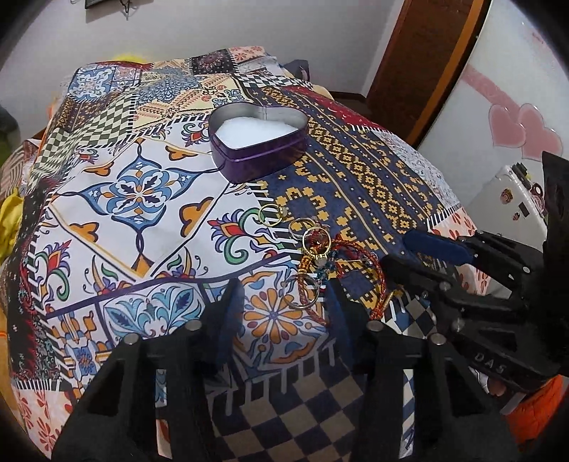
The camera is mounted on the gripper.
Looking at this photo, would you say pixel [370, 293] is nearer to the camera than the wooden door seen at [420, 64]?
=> Yes
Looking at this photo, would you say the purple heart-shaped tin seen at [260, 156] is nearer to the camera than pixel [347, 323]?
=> No
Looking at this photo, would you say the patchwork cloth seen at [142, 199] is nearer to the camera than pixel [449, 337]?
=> No
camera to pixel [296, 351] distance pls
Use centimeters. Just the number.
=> 10.5
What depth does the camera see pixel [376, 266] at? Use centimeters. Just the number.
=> 14.4
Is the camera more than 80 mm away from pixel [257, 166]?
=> Yes
